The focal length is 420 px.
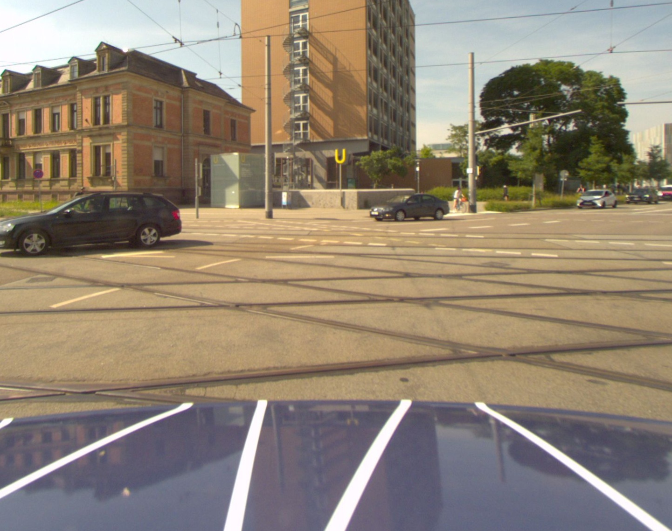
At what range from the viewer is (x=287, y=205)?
99.5 ft

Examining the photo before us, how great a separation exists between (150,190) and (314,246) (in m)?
26.1

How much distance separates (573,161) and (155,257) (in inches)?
2468

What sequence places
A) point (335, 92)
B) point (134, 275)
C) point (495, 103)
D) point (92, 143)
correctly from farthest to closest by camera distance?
point (495, 103), point (335, 92), point (92, 143), point (134, 275)

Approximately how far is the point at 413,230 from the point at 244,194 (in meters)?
17.3

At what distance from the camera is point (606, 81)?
58.5 m

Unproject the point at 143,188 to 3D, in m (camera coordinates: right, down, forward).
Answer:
(-15.88, -6.08, 32.28)

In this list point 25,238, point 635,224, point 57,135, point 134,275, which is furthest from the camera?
point 57,135

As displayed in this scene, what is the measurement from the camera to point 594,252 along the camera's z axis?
11.9 m

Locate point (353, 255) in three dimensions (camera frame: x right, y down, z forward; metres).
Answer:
(0.33, -0.29, 10.74)

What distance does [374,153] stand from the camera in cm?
5178

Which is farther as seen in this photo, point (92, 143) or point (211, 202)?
point (211, 202)

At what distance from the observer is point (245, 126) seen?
46727 millimetres

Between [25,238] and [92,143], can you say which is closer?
[25,238]

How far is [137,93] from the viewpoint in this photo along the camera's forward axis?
3042cm

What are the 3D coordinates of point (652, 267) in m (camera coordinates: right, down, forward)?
(6.24, -0.09, 10.00)

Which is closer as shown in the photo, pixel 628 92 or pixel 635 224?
pixel 635 224

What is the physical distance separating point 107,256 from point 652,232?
714 inches

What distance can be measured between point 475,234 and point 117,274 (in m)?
12.0

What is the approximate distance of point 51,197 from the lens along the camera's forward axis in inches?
1375

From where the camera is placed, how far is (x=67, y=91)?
3259 centimetres

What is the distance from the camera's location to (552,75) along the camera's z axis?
6106cm

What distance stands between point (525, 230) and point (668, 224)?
759cm
